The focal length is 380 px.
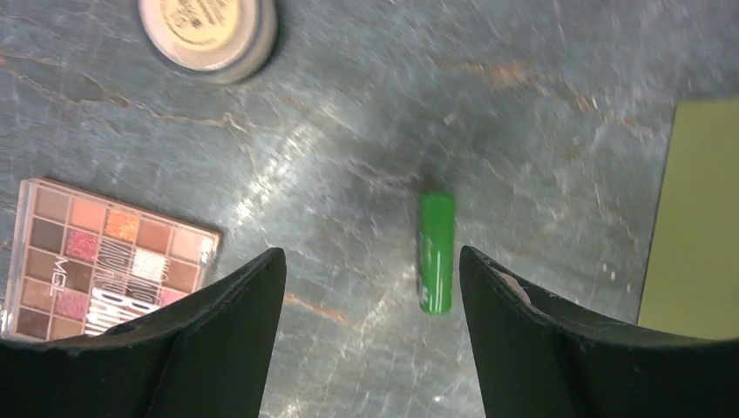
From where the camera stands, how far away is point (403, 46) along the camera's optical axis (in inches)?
7.74

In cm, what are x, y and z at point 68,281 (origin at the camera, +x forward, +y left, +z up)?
(21.7, 17.8, -4.2)

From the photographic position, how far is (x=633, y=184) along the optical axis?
212mm

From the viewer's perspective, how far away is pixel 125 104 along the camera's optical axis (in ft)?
0.665

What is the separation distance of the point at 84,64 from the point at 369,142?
0.514ft

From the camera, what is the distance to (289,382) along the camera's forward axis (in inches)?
9.41

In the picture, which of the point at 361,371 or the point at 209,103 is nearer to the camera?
the point at 209,103

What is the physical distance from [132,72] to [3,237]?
4.94 inches

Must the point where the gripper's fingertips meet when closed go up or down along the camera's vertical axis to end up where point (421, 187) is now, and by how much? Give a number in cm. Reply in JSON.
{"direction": "up", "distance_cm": 3.1}

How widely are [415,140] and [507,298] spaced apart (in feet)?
0.419

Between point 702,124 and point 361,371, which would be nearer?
point 702,124

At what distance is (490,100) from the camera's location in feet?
0.664

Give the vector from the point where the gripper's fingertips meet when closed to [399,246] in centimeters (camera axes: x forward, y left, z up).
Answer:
(7.1, -1.6, -0.3)

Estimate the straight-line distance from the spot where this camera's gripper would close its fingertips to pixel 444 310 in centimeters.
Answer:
8.3

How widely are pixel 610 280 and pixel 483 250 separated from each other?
0.264 feet

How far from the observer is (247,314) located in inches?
4.06

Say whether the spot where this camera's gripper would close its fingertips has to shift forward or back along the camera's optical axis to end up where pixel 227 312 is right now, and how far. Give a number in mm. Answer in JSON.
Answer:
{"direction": "back", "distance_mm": 61}

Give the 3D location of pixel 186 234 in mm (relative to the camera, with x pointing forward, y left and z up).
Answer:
(212, 107, -14)

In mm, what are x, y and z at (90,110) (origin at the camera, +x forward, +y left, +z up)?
(203, 156, 55)

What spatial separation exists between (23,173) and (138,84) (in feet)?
0.282

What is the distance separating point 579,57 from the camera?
19.8 centimetres

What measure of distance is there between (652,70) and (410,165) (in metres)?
0.138

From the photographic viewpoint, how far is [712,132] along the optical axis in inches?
7.16

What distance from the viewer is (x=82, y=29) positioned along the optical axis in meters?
0.195
